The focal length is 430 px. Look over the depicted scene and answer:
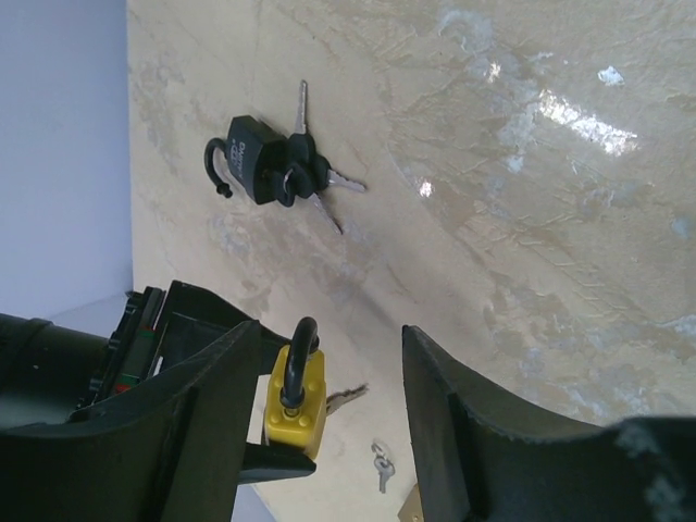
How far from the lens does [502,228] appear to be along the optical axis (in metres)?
0.229

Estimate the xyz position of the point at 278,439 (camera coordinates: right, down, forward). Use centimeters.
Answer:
(-3.4, 7.8, 18.8)

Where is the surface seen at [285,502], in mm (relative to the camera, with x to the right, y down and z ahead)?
(-89, 304, 536)

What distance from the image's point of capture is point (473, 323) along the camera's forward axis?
260 millimetres

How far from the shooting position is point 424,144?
24.7 centimetres

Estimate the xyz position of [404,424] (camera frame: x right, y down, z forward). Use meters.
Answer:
(0.039, 0.126, 0.333)

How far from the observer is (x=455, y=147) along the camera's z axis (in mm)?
234

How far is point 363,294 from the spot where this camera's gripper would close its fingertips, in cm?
17.3

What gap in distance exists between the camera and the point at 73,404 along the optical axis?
0.607 ft

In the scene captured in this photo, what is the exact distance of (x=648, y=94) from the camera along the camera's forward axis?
17.0 cm

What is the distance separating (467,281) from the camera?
0.254 meters

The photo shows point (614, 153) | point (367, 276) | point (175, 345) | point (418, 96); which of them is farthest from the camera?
point (367, 276)

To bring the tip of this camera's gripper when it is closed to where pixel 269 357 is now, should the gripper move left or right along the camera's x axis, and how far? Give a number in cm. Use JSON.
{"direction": "left", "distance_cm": 3.6}

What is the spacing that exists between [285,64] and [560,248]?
0.226 metres

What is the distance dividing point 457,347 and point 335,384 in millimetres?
146

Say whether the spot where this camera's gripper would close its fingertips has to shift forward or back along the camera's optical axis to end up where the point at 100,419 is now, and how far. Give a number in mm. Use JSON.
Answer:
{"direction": "back", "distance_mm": 81}

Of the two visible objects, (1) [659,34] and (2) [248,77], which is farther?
(2) [248,77]

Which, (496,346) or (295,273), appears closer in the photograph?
(496,346)

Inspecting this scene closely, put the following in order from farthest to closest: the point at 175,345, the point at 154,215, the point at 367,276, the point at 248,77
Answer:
1. the point at 154,215
2. the point at 248,77
3. the point at 367,276
4. the point at 175,345

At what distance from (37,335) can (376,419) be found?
250mm

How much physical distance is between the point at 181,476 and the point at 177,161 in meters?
0.450

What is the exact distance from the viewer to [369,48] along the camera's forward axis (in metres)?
0.253

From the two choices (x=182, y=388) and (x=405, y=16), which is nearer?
(x=182, y=388)

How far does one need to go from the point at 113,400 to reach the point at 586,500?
0.080m

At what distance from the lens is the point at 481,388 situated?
0.292 ft

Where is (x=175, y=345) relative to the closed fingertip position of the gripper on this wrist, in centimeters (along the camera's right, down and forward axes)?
(-8.3, 1.7, 6.7)

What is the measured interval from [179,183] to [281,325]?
0.205 m
